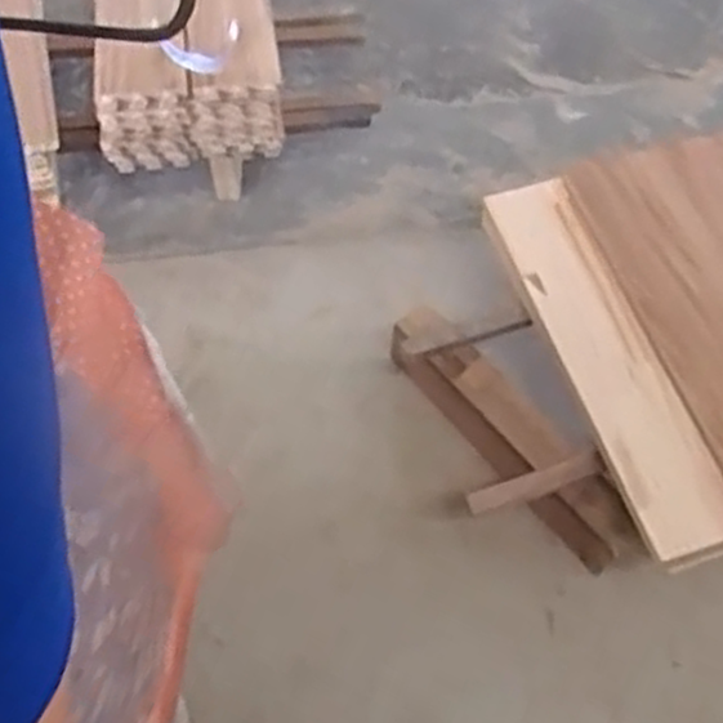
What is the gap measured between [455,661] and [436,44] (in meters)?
1.00

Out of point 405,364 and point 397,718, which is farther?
point 405,364

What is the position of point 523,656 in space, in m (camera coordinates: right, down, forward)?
(0.207, 0.376, 1.220)

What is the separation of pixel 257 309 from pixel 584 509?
55.8cm

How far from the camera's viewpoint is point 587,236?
1.28 metres

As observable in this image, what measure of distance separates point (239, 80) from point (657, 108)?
0.76 metres

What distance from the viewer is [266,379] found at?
4.552ft

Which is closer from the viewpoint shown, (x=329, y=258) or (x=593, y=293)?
(x=593, y=293)

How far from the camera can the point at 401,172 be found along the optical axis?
150.4cm

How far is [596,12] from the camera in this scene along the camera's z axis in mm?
1668

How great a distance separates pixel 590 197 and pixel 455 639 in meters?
0.62

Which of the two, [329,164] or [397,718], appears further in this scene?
[329,164]

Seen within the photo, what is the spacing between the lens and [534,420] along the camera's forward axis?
1.23m

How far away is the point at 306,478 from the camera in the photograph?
132.9 cm

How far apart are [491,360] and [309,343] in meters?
0.28

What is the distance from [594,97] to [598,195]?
362 mm

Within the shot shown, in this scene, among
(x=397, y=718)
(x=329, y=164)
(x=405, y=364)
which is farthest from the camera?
(x=329, y=164)

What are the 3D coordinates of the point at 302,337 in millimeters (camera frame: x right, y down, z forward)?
(-88, -36, 1409)

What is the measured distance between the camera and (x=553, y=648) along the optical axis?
1.22 metres

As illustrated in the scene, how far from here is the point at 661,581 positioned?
1260 millimetres

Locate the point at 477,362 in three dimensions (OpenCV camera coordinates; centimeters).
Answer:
(15.4, 0.2, 126.5)

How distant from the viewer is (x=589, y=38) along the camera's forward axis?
5.420ft

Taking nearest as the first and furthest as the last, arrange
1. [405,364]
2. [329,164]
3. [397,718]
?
[397,718]
[405,364]
[329,164]
